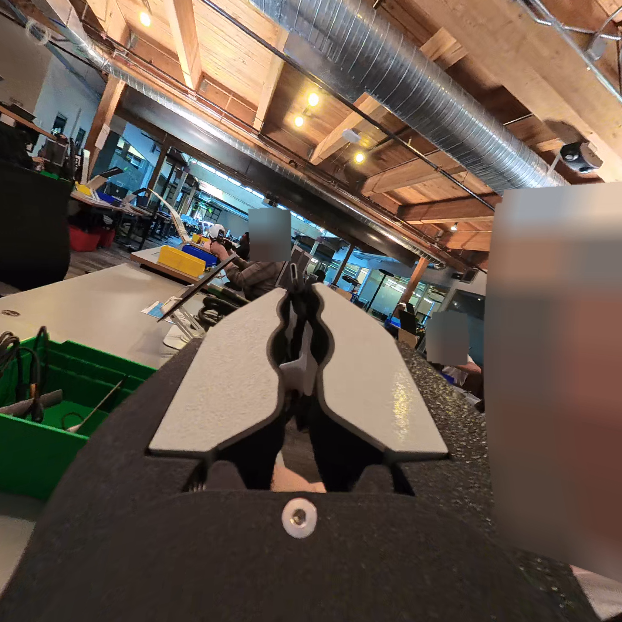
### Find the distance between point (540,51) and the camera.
1951 millimeters

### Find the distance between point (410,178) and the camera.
4709 millimeters

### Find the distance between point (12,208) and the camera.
1104 millimeters

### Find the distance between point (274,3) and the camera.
1928 millimeters

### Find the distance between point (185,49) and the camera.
4015 millimeters

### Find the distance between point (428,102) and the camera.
2272 millimeters

